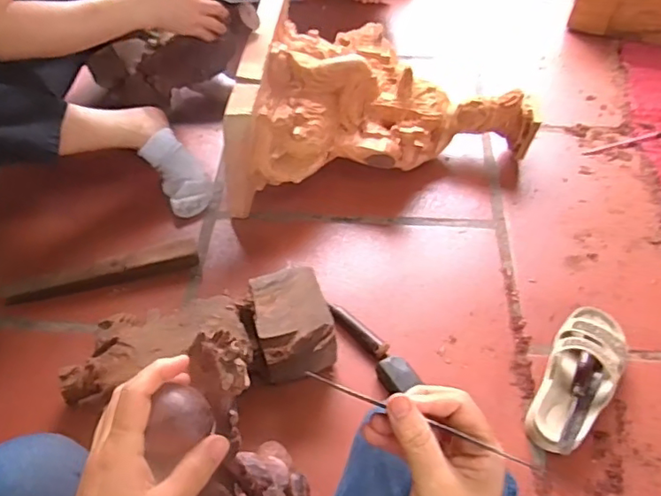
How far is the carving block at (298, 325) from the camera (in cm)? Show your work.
Opposite edges: (280, 269), (304, 376)
Actual size ≈ 15.8 cm
Apparent size = √((304 - 280)² + (376 - 269)²) = 110 px
Focal length ≈ 560 px
Depth = focal length × actual size / apparent size = 560 × 15.8 / 110 = 80.4 cm
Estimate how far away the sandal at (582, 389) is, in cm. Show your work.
Opposite edges: (604, 312), (551, 453)
Actual size ≈ 20.7 cm
Apparent size = √((604 - 551)² + (453 - 312)²) = 151 px
Depth = focal length × actual size / apparent size = 560 × 20.7 / 151 = 76.8 cm
